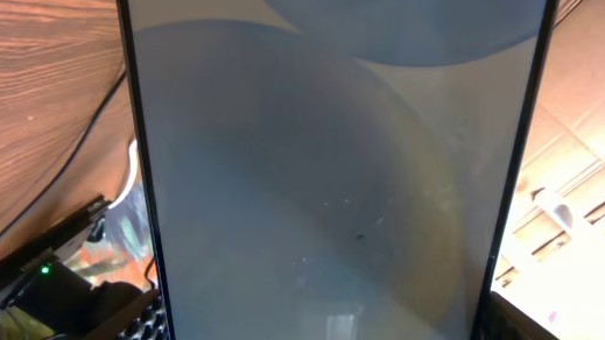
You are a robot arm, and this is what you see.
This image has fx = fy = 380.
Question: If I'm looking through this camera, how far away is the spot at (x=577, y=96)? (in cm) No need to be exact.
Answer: 76 cm

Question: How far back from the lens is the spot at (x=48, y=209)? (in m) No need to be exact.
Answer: 0.42 m

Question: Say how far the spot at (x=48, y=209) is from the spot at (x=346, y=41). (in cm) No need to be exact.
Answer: 46 cm

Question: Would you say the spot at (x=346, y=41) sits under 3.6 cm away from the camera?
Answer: no

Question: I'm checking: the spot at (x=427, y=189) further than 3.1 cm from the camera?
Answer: yes

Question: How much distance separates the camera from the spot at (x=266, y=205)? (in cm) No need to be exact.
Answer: 8 cm

